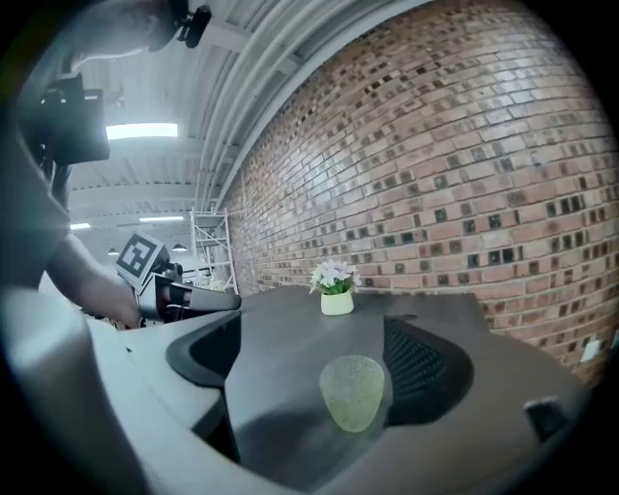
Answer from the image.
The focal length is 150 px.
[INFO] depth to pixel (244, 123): 1.666 m
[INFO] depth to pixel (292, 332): 0.435 m
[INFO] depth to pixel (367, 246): 0.664 m
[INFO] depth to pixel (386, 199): 0.575 m
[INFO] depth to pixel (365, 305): 0.547 m
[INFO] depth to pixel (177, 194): 2.629 m
